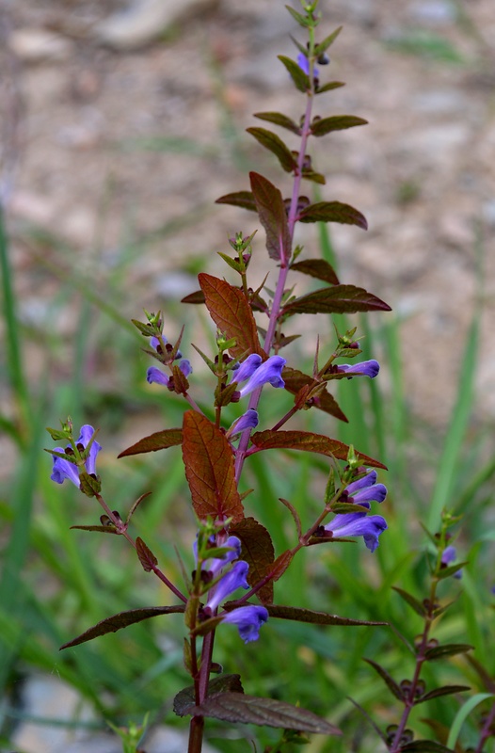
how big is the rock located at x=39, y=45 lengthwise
68 millimetres
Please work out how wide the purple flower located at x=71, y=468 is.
13 millimetres
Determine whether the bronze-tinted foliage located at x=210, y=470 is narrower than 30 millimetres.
yes
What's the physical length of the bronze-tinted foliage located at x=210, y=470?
28 millimetres
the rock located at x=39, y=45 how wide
35 millimetres
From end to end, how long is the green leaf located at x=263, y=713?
35 millimetres
